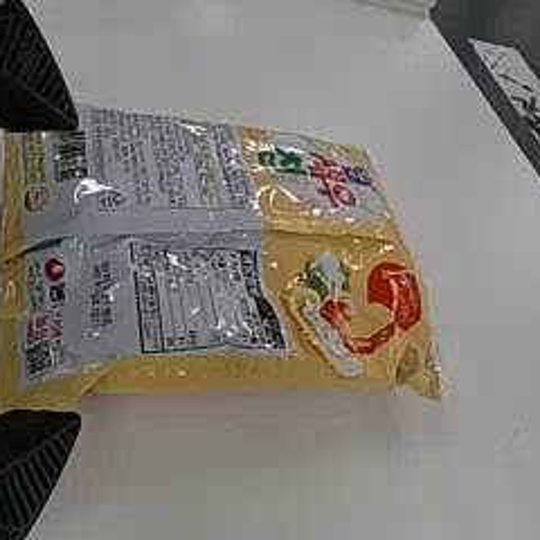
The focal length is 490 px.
- Check the length of the yellow bag.
- My estimate is 21.3 centimeters.
